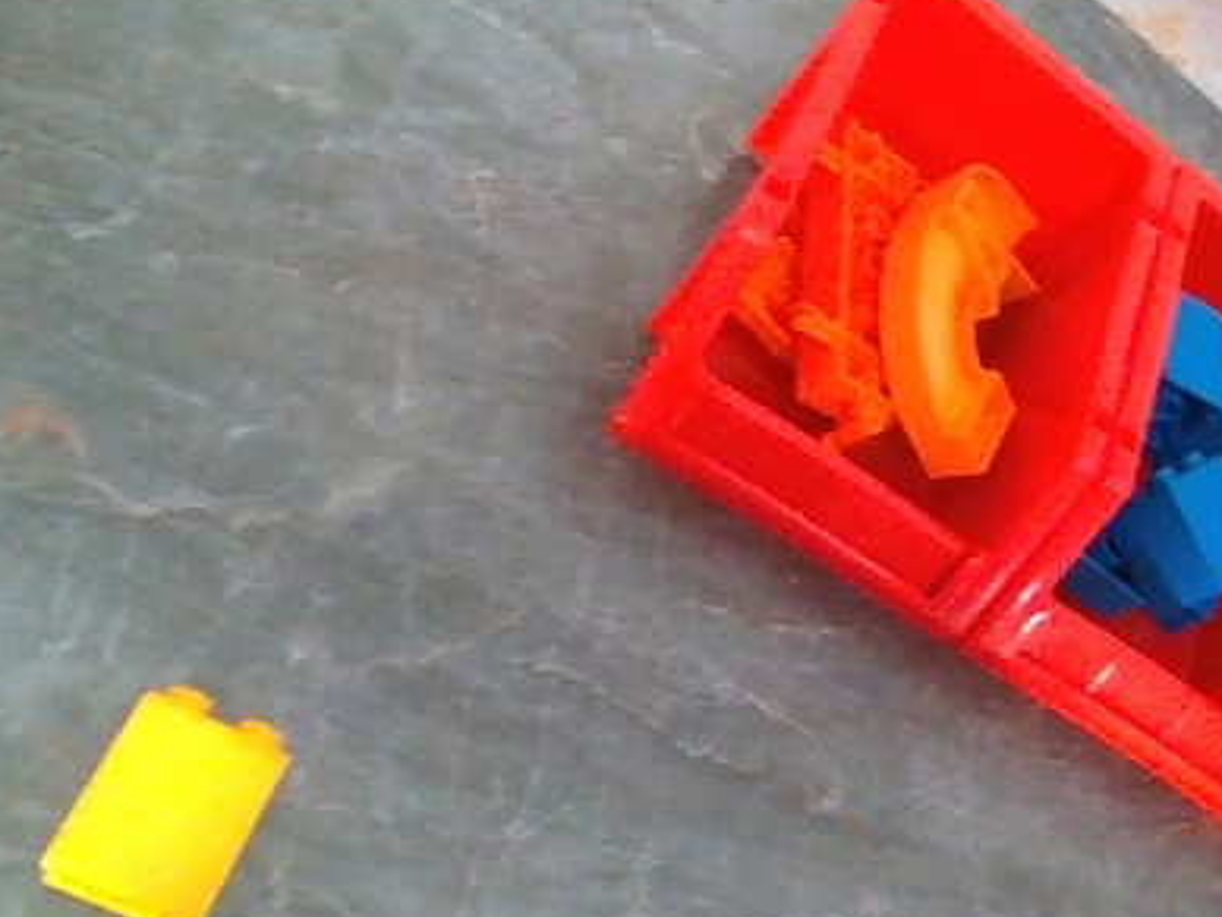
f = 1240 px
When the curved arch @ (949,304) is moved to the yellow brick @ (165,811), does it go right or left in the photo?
left

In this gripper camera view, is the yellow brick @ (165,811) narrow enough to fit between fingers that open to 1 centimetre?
no

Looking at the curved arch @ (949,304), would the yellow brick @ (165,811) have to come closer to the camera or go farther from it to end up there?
farther

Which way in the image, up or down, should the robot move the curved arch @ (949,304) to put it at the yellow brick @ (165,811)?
down

